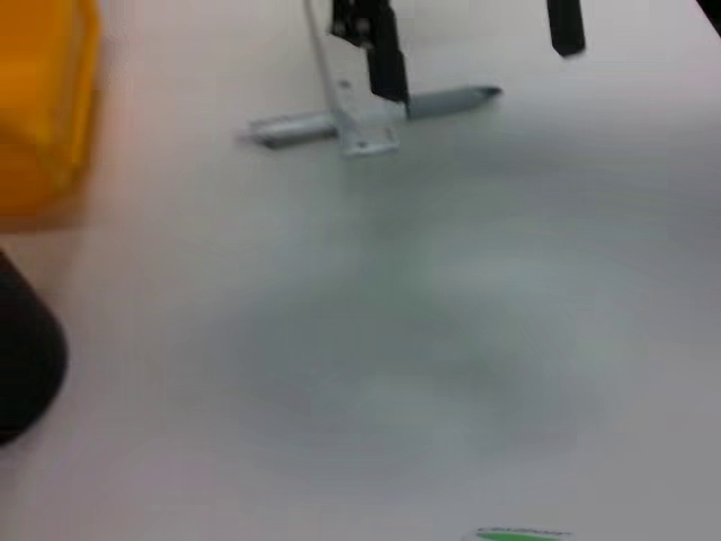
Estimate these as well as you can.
Tell me which of the pen at pixel (442,104) and the surface at (246,329) sits nearer to the lens. Return JSON.
=> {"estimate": "surface at (246,329)"}
What's the depth to the surface at (420,510), in m? A rough figure will do. Return JSON.
=> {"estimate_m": 0.27}
Depth to the surface at (606,422), please. Give it in m. A rough figure will do. Return JSON.
=> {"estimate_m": 0.29}
Tell me the distance from the viewpoint to the surface at (686,44). Give it in m. A rough figure will do. Return JSON.
=> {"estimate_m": 0.41}
Find the depth of the surface at (309,345). Give it in m. A rough figure will do. Return JSON.
=> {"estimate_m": 0.31}
How far does the camera sit from the surface at (339,381), in m? A rough figure will do. Return JSON.
=> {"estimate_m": 0.30}
What's the depth of the surface at (349,476) in this frame, in m? A rough figure will do. Return JSON.
=> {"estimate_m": 0.28}
